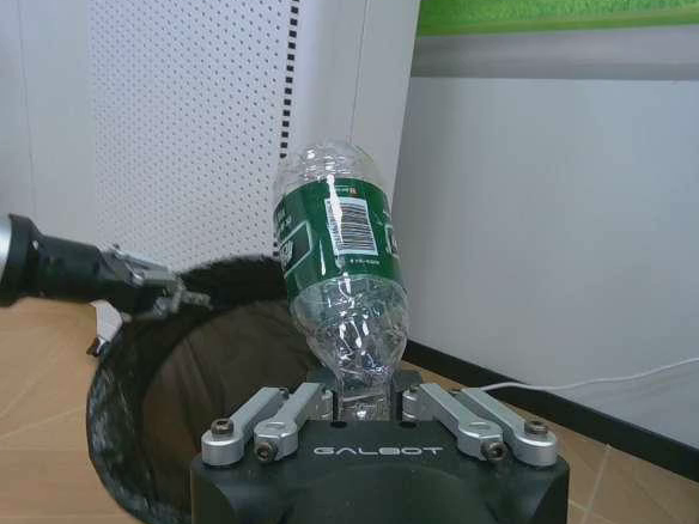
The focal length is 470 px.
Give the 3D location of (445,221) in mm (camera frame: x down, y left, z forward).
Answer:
(-92, -220, 1088)

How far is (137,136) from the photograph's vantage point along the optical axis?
2.754ft

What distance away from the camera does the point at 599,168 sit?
2.910 ft

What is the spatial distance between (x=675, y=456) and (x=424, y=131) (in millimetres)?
828

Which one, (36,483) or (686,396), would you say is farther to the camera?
(686,396)

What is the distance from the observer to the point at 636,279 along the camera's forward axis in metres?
0.882

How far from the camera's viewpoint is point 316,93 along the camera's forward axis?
642 millimetres

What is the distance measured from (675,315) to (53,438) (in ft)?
3.666

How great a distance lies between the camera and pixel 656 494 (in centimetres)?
82.0

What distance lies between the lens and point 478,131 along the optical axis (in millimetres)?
1009

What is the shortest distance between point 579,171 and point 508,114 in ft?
0.605

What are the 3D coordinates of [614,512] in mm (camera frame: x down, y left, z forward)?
(413, -435, 764)

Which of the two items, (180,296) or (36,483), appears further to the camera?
(36,483)

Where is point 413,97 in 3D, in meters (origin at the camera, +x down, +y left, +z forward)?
(-0.376, -0.145, 1.081)

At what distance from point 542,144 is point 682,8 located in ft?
0.942

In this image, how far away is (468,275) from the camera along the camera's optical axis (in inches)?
42.44

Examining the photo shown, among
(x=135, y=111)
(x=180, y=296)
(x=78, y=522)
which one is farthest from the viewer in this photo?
(x=135, y=111)

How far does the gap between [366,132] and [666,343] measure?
2.216 ft

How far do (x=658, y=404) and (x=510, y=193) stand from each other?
49.9 cm

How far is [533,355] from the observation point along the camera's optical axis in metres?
1.020

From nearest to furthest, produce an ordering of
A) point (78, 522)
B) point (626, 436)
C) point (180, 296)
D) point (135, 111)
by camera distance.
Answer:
1. point (180, 296)
2. point (78, 522)
3. point (135, 111)
4. point (626, 436)

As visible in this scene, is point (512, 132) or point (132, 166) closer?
point (132, 166)

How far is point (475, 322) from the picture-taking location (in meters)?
1.087
